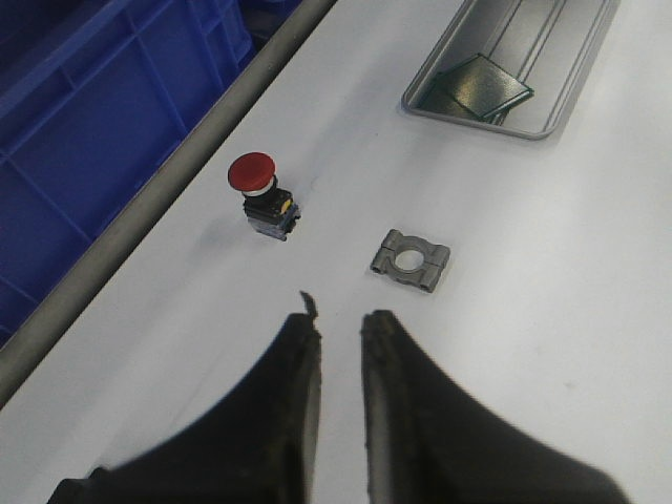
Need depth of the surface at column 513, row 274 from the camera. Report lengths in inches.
15.3 inches.
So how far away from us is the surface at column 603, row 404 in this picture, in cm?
32.5 centimeters.
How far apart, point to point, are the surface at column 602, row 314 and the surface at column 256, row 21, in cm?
46.1 centimeters.
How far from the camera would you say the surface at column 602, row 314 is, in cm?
35.7 centimeters.
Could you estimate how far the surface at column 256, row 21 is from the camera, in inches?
23.1 inches.
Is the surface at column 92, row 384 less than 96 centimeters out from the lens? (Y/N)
Y.
